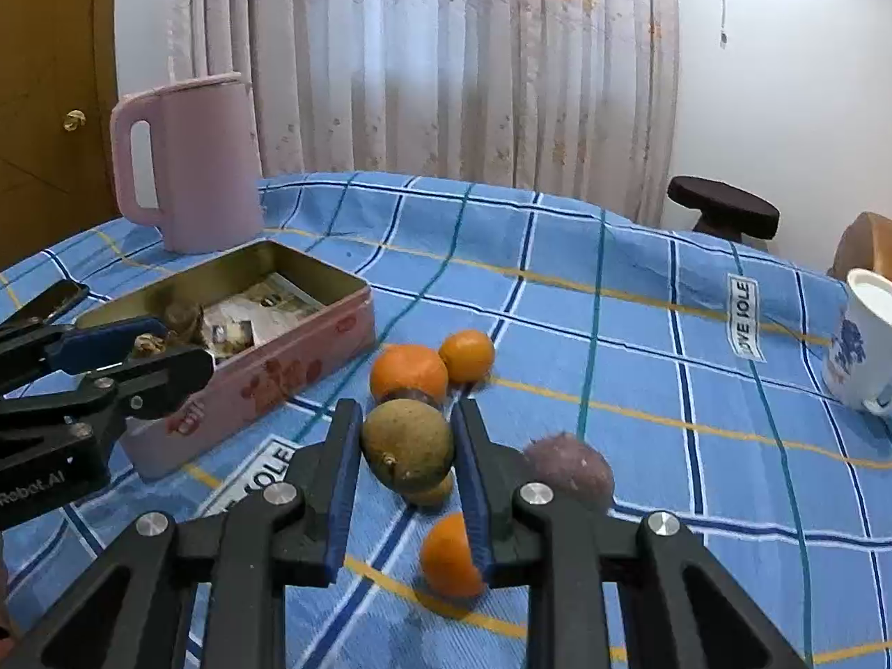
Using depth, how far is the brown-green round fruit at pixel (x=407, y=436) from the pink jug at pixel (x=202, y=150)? 45.3 cm.
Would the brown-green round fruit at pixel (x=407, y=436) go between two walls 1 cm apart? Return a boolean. False
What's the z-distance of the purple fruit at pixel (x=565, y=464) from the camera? 16.2 cm.
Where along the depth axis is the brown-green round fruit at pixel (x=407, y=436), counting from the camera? 10.4 cm.
